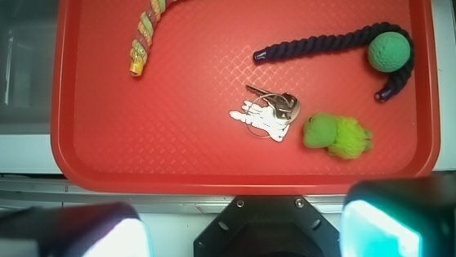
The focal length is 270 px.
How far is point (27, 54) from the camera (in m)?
0.29
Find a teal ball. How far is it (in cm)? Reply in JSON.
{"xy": [388, 51], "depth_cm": 25.3}
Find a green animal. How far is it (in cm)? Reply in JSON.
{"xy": [337, 136], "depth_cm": 25.7}
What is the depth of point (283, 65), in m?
0.29
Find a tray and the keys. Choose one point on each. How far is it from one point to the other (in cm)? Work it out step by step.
Tray: pixel (73, 89), depth ≈ 28.2 cm
Keys: pixel (268, 115), depth ≈ 28.0 cm
Gap in the image plane ≈ 21.2 cm
Depth gap = 28.2 − 28.0 = 0.2 cm
Straight-line distance = √(gap in the image plane² + depth gap²) = √(21.2² + 0.2²) = 21.2 cm
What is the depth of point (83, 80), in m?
0.28
